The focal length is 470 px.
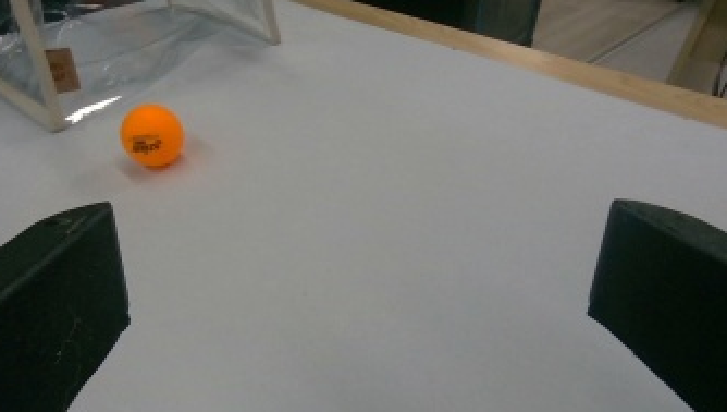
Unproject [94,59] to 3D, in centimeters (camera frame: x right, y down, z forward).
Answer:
(-26.7, -14.5, 45.3)

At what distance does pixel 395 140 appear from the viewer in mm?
340

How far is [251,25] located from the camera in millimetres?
516

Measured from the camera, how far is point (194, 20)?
1.786 ft

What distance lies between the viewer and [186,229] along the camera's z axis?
10.39 inches

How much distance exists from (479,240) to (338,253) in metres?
0.077

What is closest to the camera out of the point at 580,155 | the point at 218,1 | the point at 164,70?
the point at 580,155

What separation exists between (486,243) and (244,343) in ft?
0.447

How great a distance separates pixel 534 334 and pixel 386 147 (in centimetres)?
16.6

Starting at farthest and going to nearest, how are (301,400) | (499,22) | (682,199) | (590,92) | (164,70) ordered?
(499,22) > (164,70) > (590,92) > (682,199) > (301,400)

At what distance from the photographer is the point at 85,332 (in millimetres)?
71

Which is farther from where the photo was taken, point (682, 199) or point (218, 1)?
point (218, 1)

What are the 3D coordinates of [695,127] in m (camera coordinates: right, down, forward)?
(0.230, -0.054, 0.350)

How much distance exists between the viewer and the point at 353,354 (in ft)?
0.667

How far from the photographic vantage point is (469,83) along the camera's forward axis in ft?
1.348

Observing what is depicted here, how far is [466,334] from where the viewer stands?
0.213m

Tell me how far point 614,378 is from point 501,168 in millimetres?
149

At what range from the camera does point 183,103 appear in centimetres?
38.7

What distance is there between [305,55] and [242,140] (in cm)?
16.1

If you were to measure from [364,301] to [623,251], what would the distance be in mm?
153

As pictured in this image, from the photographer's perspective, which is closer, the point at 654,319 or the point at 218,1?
the point at 654,319

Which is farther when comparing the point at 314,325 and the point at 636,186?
the point at 636,186

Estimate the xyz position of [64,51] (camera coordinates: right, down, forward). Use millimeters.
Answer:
(-221, -115, 335)
